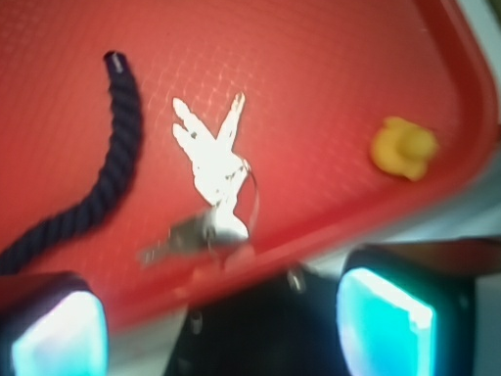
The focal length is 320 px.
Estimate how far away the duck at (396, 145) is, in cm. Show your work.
True size ≈ 3.1 cm
Edges: (376, 135), (428, 161)
Apparent size = √((428 − 376)² + (161 − 135)²) = 58 px
Distance from the camera = focal length × true size ÷ apparent size = 320 × 3.1 ÷ 58 = 17.1 cm
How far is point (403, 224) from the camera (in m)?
0.187
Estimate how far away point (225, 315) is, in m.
0.172
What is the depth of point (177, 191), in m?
0.191
